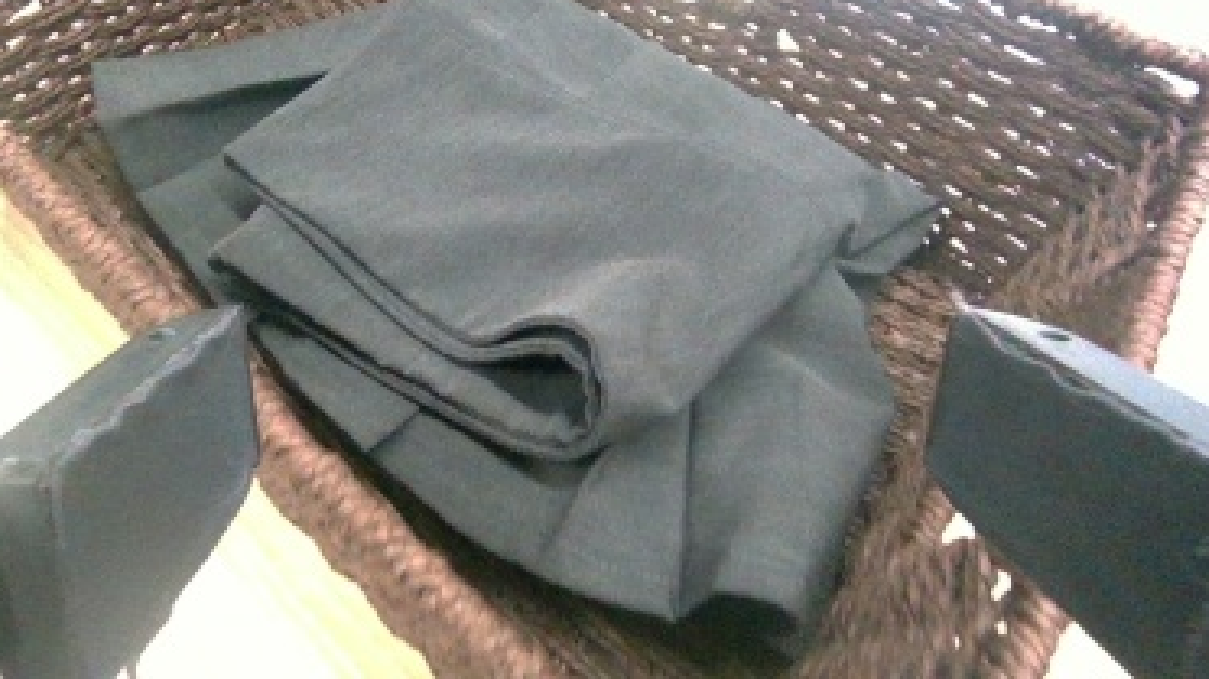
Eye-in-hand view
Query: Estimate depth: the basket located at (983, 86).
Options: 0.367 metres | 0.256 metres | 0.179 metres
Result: 0.256 metres
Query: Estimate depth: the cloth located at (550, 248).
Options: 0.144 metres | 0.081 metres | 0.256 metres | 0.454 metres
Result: 0.256 metres
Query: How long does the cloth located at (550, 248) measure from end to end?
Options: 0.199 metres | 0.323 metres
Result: 0.323 metres
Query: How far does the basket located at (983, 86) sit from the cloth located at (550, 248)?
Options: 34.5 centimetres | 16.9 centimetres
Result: 16.9 centimetres
